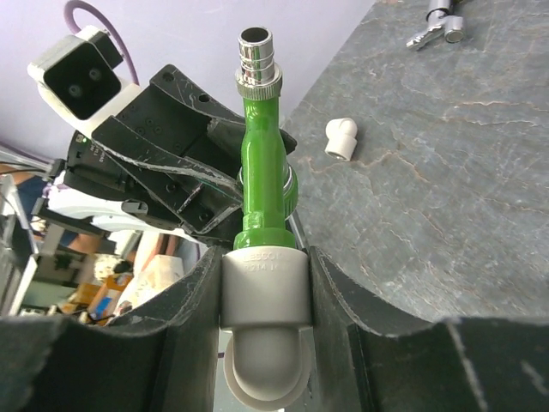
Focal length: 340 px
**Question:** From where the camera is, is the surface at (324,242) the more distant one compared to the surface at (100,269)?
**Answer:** nope

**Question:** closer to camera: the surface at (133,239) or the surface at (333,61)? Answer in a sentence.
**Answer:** The surface at (333,61) sits closer.

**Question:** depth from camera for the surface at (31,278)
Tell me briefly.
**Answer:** Estimated at 63.2 cm.

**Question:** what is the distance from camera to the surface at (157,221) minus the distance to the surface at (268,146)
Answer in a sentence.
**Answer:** I'd say 21.1 cm.

